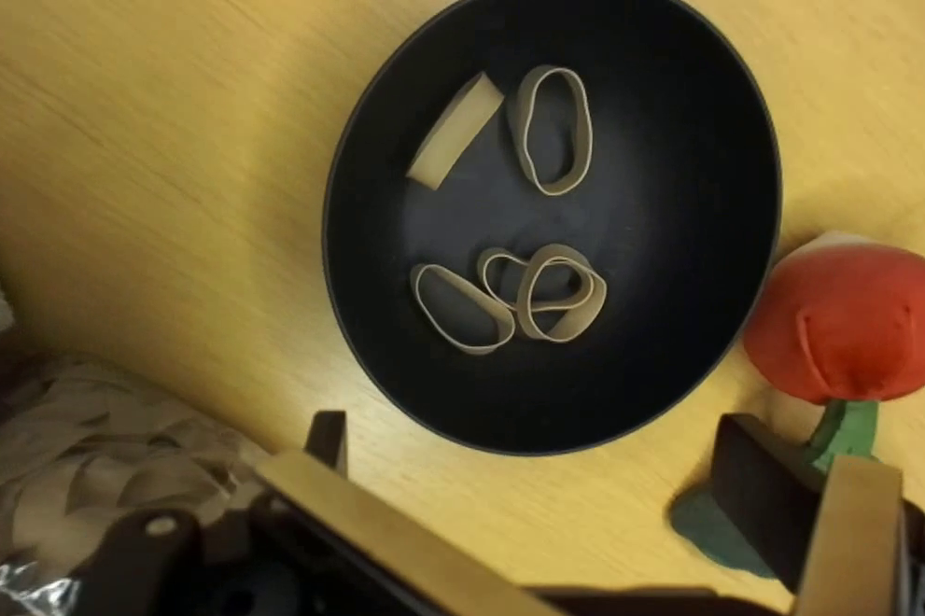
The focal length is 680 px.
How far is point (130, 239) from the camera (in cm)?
28.6
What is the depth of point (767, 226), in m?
0.27
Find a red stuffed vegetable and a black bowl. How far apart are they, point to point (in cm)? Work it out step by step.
Red stuffed vegetable: pixel (858, 321), depth ≈ 28.6 cm
Black bowl: pixel (672, 232), depth ≈ 30.6 cm
Offset across the image ≈ 8.0 cm
Depth offset = 30.6 - 28.6 = 2.0 cm
Straight-line distance = sqrt(offset across the image^2 + depth offset^2) = sqrt(8.0^2 + 2.0^2) = 8.2 cm
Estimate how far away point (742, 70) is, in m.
0.24
